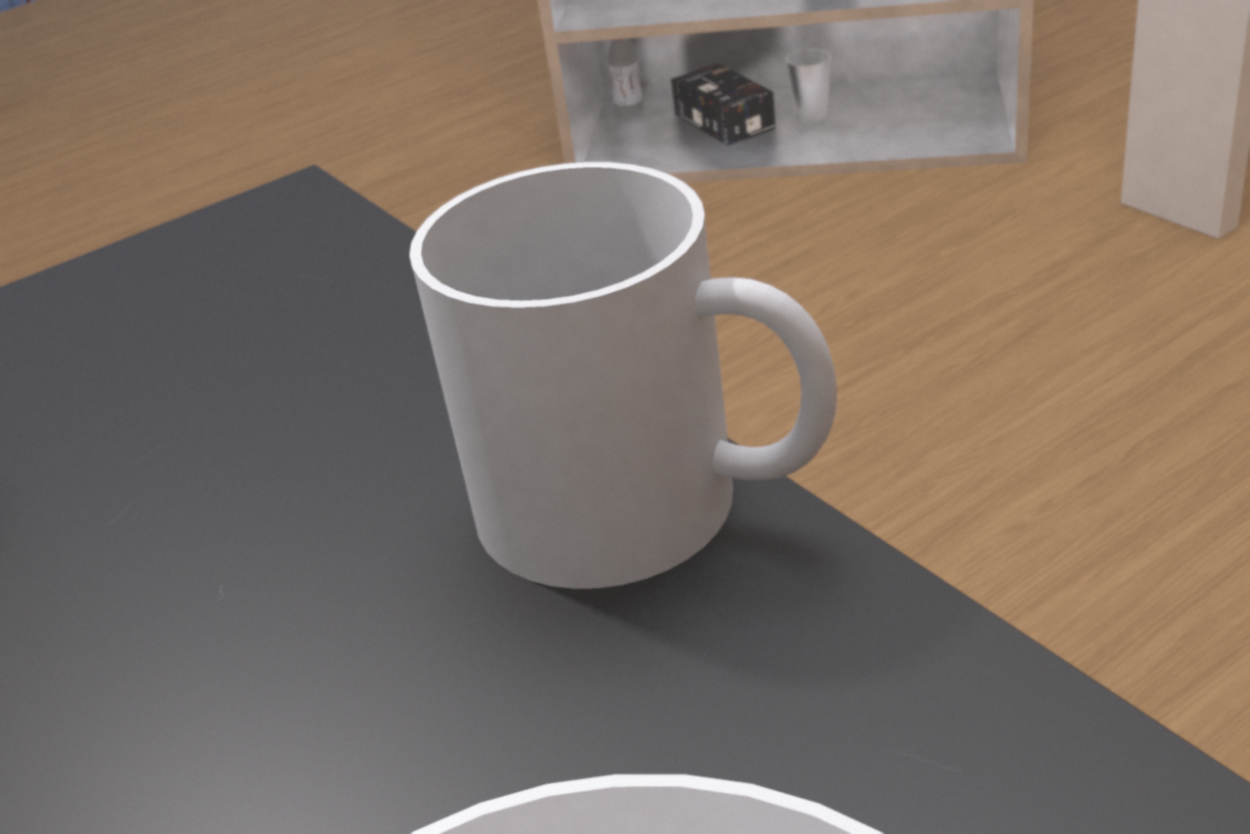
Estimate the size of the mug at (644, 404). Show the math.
Real size: about 12.2 cm
Endpoints: (585, 163), (682, 560)
Size in pixels = sqrt((682 - 585)^2 + (560 - 163)^2) = 409 px
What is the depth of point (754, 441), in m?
1.601
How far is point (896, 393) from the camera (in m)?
1.643
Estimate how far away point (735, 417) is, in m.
1.644
